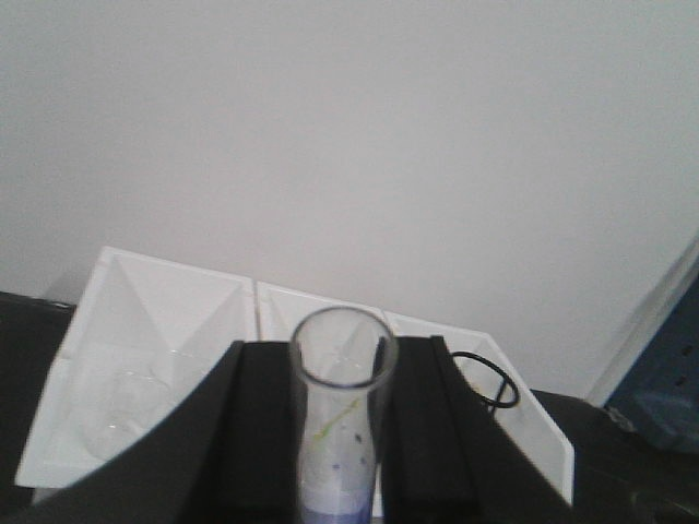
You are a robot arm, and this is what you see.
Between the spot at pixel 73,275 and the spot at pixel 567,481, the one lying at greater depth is the spot at pixel 73,275.
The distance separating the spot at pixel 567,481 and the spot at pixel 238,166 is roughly 18.4 in.
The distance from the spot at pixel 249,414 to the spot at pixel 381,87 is 21.3 in.
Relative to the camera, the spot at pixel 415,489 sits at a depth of 2.9 in.
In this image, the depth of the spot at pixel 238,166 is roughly 23.5 in.
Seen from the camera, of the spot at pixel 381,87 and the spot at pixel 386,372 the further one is the spot at pixel 381,87.
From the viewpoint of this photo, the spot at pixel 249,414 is 3.5 in away.
